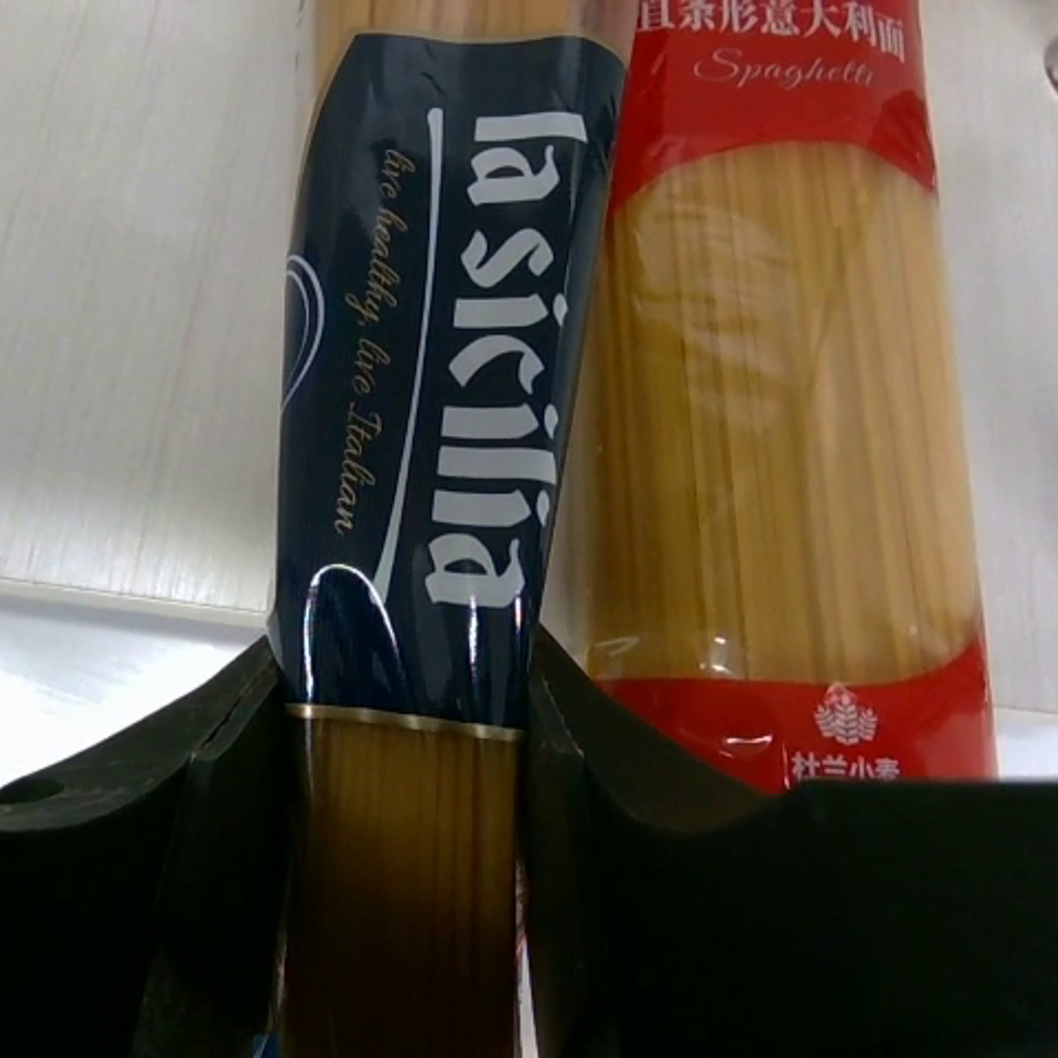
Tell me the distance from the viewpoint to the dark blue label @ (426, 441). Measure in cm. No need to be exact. About 11 cm
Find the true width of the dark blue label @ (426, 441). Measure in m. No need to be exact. About 0.04 m
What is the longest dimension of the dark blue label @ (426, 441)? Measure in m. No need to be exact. About 0.08 m
